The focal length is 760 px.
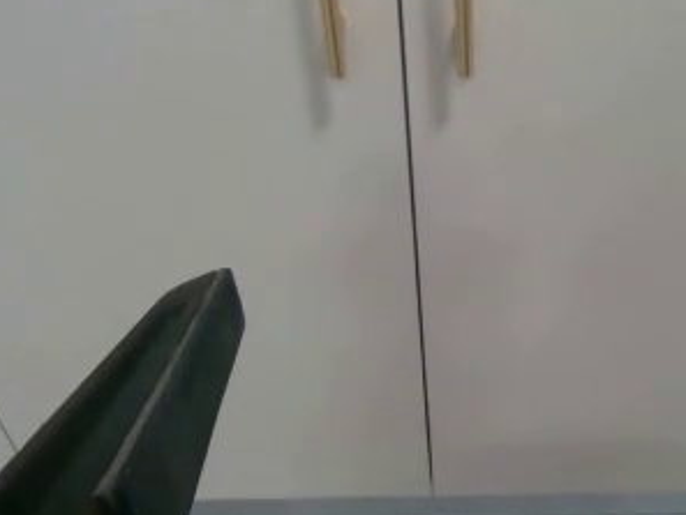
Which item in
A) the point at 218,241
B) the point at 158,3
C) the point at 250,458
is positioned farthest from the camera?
the point at 250,458

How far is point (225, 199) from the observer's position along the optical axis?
586mm

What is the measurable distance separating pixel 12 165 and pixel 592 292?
44.8 cm

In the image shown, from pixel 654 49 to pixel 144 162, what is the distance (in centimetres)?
36.5

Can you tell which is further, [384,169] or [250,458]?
[250,458]

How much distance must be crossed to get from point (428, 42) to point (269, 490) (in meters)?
0.488

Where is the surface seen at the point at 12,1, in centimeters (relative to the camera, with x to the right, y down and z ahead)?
(-20.3, -15.8, 52.2)

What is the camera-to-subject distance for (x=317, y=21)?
503 mm

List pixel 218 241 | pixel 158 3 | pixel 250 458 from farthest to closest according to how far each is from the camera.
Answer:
pixel 250 458 → pixel 218 241 → pixel 158 3

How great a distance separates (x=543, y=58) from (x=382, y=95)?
0.112 meters

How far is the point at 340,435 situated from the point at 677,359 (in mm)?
324

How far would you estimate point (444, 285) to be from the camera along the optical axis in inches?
24.02

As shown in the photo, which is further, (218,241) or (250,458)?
(250,458)

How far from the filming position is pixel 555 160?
0.537 metres

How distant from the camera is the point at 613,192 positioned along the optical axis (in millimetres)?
546

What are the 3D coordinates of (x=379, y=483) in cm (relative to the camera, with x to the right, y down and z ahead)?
(3.7, 23.2, 75.8)

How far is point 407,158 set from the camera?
0.552 meters

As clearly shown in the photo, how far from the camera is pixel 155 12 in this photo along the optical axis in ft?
1.686

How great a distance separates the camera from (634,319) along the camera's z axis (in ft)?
1.999

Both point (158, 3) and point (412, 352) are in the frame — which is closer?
point (158, 3)

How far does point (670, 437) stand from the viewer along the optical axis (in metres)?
0.684

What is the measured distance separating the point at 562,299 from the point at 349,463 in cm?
28.2

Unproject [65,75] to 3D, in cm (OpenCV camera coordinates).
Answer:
(-18.1, -11.9, 54.6)
